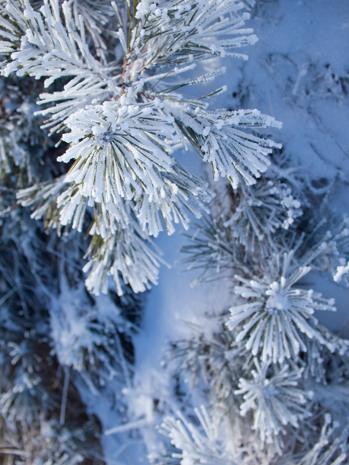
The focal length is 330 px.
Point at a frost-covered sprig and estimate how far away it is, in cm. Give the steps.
Pixel: (131, 162)
Edges: (74, 115), (199, 215)
Span in the image = sqrt((199 - 74)**2 + (215 - 115)**2) = 160 px
Physical span ~ 13.0 cm
Distance from the camera = focal length * physical span / span in the image = 330 * 13.0 / 160 = 26.8 cm
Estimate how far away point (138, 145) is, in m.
0.26
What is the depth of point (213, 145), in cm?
30.7
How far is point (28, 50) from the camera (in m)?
0.30
